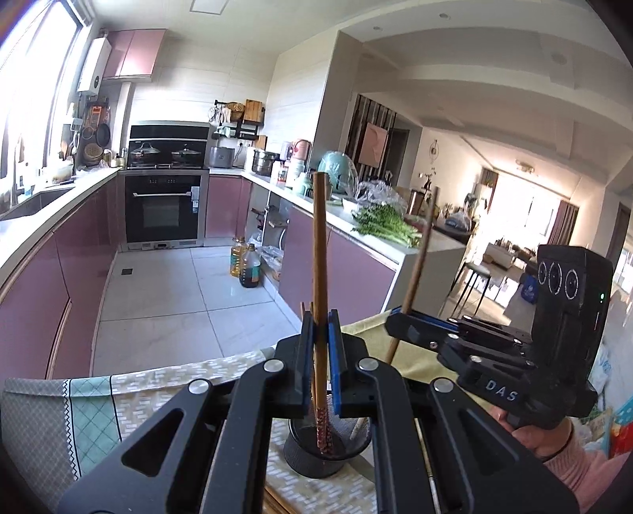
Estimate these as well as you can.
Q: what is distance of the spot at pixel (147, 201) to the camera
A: About 1.72 metres
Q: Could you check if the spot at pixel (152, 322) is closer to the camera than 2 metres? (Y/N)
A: Y
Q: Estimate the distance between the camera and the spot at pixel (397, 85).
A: About 2.33 metres
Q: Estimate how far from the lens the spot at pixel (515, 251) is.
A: About 3.93 metres
